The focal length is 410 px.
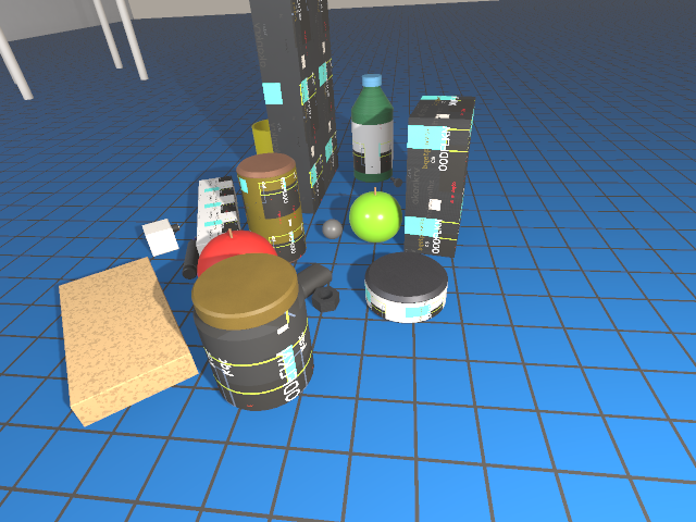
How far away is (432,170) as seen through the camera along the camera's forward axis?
44.4 cm

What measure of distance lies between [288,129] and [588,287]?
40.6 cm

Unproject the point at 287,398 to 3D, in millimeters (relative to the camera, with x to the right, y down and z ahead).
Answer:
(-49, 111, 332)

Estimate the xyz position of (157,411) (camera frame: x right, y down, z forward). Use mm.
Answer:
(-159, 125, 340)

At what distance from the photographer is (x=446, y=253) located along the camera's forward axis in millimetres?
498

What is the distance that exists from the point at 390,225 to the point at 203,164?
46.8 cm

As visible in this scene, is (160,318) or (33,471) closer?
(33,471)

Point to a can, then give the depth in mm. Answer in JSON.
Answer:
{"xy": [273, 202], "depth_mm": 451}

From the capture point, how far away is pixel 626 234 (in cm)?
52.2

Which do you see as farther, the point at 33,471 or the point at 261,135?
the point at 261,135

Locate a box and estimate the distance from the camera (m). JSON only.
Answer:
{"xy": [436, 173], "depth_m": 0.444}

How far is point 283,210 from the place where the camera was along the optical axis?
461 millimetres

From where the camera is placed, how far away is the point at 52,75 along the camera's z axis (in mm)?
1740

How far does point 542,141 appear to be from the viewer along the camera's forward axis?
805 millimetres

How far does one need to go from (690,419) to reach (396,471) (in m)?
0.228

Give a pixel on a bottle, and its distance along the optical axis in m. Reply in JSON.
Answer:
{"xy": [372, 132], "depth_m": 0.642}

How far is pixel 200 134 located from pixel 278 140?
1.629 feet

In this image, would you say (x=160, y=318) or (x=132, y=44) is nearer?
(x=160, y=318)

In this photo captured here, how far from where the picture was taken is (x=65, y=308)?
1.359 feet

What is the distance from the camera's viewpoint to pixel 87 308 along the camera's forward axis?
1.353ft
